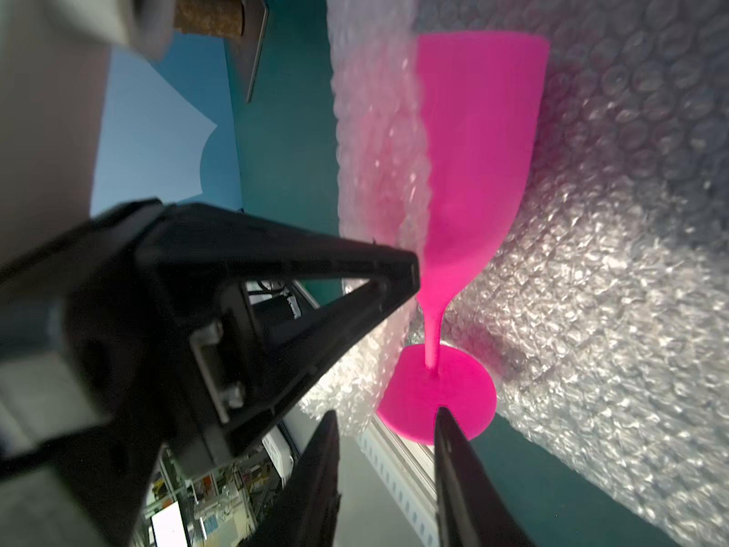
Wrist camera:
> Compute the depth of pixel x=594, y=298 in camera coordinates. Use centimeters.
13.5 centimeters.
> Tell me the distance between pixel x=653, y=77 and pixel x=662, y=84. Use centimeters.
0.4 centimeters.
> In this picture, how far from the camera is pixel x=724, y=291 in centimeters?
10.1 centimeters.
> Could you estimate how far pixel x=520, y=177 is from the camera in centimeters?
10.9 centimeters.
